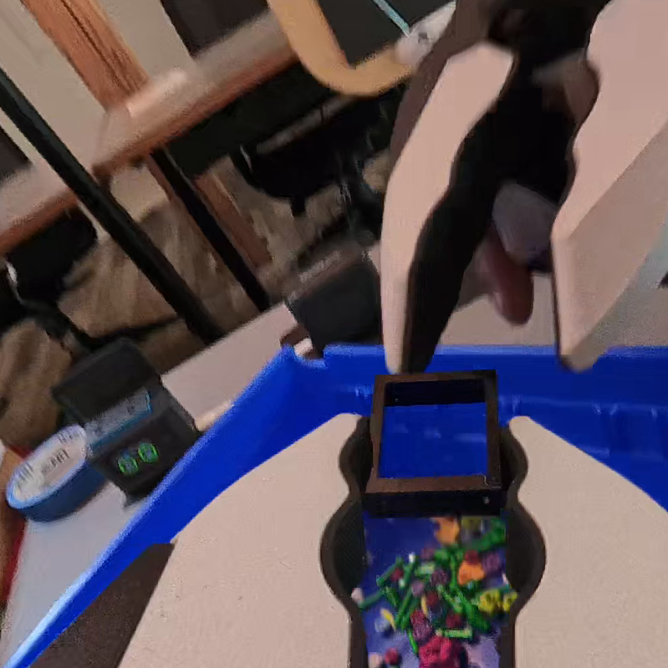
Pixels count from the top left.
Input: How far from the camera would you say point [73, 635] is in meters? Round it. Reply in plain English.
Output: Looks like 0.08 m.
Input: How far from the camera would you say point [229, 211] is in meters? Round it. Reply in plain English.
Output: Looks like 2.83 m.
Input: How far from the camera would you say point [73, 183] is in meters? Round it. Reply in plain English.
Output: Looks like 1.56 m.
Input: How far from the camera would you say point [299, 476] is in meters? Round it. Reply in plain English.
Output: Looks like 0.11 m.
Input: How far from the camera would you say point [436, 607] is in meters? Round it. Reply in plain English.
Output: Looks like 0.31 m.
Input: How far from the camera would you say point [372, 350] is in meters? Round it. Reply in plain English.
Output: Looks like 0.34 m.
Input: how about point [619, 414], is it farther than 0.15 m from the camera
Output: Yep.
